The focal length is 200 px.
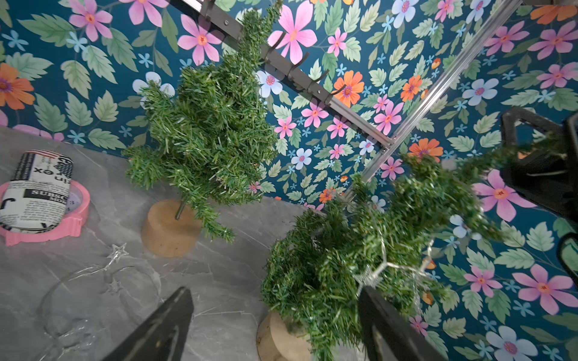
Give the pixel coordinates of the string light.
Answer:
(367, 276)

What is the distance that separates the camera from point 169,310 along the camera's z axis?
7.8 centimetres

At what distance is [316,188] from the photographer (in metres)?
0.903

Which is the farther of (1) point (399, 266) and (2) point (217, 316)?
(2) point (217, 316)

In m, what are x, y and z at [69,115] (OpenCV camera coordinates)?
(-0.487, -0.145, 0.468)

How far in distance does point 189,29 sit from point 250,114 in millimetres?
316

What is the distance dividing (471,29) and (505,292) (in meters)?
0.777

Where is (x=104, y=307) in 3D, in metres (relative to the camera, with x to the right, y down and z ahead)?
(-0.255, 0.172, 0.294)

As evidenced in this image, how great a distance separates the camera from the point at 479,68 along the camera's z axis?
0.691 metres

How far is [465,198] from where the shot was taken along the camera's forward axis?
203mm

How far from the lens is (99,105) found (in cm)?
47.6

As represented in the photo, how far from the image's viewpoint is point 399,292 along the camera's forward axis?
22.9 cm

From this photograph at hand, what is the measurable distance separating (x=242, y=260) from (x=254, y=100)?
355 mm

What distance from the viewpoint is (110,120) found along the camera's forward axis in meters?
0.499

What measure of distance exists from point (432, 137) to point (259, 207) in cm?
69.5

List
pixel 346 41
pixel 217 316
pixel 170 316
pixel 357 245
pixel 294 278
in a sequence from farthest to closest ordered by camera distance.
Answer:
1. pixel 346 41
2. pixel 217 316
3. pixel 294 278
4. pixel 357 245
5. pixel 170 316

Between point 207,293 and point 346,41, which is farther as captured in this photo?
point 346,41

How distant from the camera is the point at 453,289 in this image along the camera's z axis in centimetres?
64.0
